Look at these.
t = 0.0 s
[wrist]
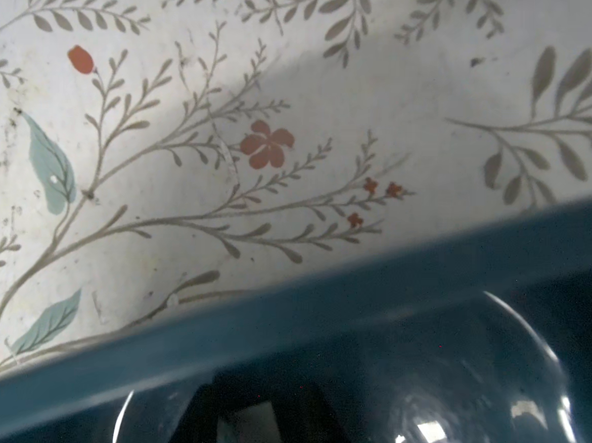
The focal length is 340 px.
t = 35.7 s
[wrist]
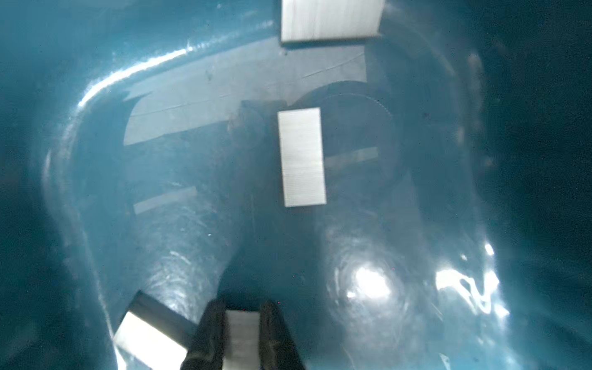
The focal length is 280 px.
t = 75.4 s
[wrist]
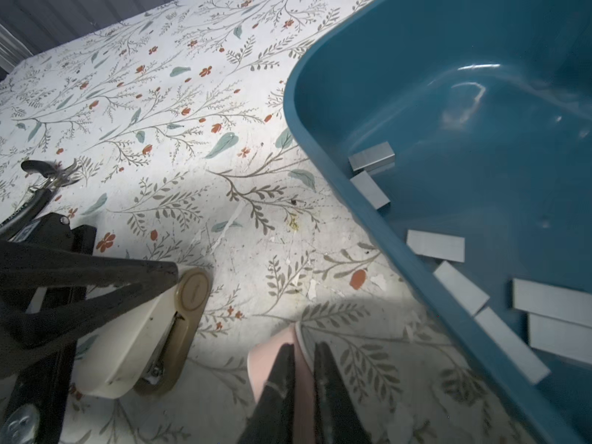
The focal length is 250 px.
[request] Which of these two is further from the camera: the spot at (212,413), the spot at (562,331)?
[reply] I think the spot at (212,413).
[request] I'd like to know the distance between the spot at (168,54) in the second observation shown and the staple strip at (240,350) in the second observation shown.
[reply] Around 88mm.
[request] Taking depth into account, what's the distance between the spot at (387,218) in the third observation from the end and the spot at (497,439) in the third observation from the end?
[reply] It comes to 61mm.
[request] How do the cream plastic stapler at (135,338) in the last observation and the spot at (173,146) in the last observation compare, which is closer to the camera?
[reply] The cream plastic stapler at (135,338) in the last observation.
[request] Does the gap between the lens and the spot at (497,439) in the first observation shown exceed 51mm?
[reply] yes
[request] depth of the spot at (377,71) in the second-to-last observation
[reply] The depth is 87mm.
